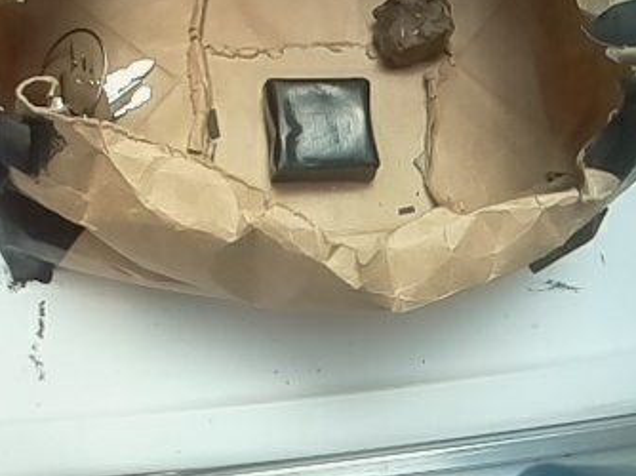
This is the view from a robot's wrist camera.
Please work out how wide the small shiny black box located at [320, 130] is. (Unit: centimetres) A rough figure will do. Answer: Around 5 centimetres, I'd say.
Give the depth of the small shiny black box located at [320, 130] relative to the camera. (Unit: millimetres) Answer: That's 280 millimetres.
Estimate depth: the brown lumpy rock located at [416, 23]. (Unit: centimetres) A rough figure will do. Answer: The brown lumpy rock located at [416, 23] sits about 27 centimetres away.
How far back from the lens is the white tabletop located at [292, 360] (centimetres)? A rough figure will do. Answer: Roughly 29 centimetres from the viewpoint.
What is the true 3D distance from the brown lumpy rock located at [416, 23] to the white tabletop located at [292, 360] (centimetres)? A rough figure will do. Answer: About 16 centimetres.
